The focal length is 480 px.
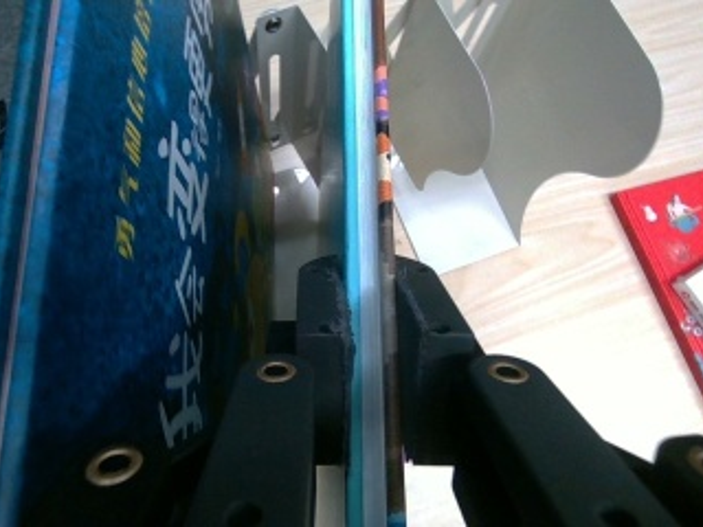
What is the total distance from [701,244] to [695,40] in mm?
225

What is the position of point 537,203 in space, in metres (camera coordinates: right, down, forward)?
(0.155, -0.051, 0.411)

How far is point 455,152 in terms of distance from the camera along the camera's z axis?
1.016ft

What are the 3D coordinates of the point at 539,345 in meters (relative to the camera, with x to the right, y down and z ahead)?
(0.144, 0.063, 0.376)

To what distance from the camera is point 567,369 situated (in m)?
0.374

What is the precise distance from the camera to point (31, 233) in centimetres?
6.2

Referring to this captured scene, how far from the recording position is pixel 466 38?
1.102ft

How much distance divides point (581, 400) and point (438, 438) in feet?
1.104

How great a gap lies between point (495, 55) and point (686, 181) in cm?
21.7

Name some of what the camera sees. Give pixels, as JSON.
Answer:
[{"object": "blue-covered book", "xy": [130, 220]}]

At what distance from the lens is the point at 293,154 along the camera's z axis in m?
0.382

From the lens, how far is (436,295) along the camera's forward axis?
0.295 feet

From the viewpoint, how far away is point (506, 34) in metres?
0.325

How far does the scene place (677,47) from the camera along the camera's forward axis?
0.485 meters

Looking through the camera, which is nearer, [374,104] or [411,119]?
[374,104]

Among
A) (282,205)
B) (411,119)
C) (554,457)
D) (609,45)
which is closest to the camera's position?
(554,457)

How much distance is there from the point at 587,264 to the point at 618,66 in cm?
18.6

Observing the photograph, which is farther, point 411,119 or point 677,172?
point 677,172
